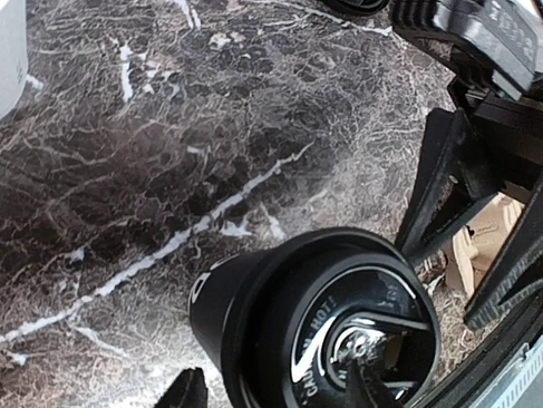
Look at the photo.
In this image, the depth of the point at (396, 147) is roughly 0.311 metres.
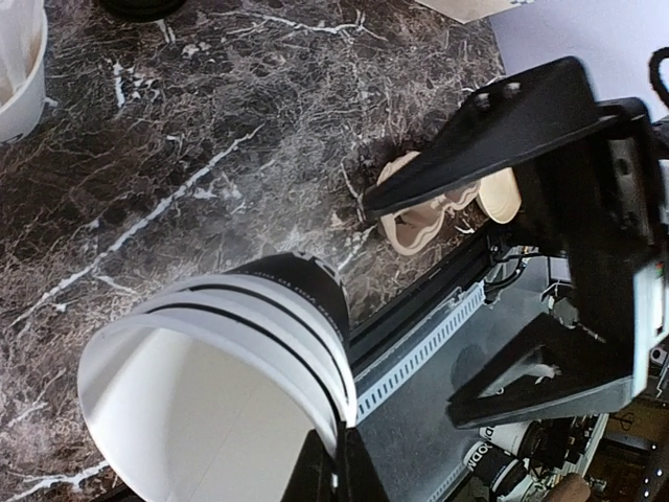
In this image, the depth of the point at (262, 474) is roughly 0.117 metres.
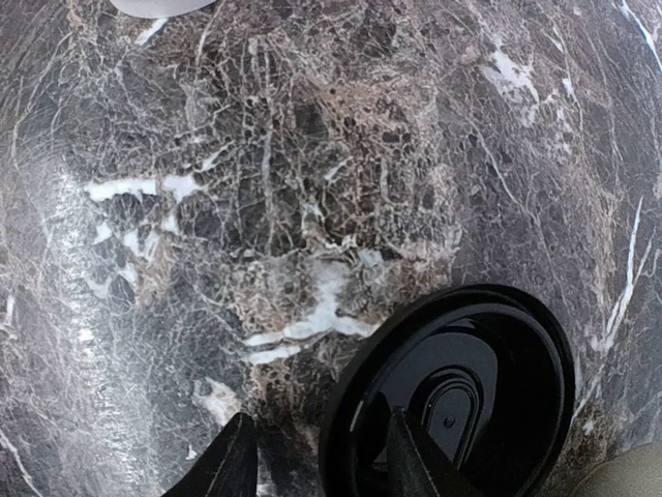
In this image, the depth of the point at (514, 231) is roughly 0.114 metres.
